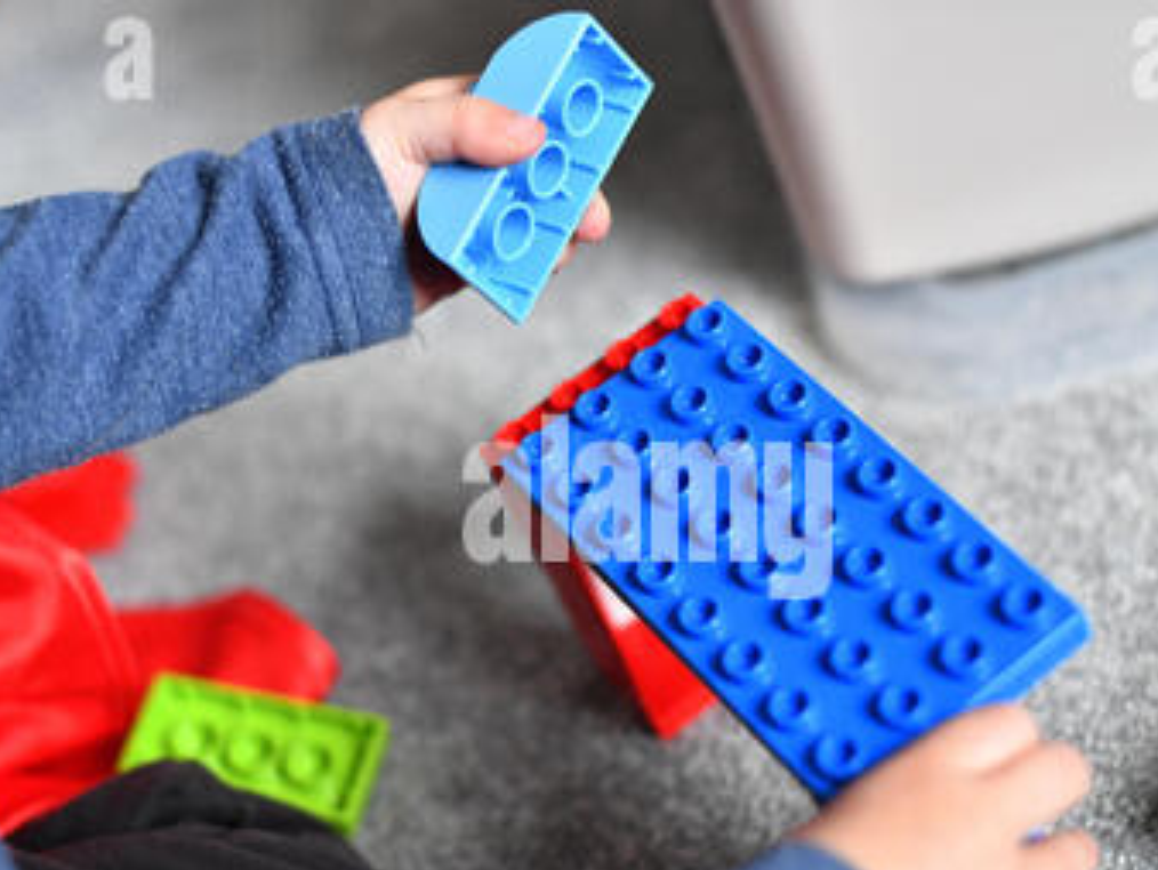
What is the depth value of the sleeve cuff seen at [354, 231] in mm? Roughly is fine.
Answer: 588 mm
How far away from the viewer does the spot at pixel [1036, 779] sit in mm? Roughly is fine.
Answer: 513 mm
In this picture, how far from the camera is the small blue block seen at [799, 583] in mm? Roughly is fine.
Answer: 552 mm
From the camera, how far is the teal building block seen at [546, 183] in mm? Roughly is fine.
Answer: 581 mm
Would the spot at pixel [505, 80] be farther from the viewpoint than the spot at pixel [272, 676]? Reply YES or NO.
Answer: NO
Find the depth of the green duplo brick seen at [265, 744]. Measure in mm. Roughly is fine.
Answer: 702 mm
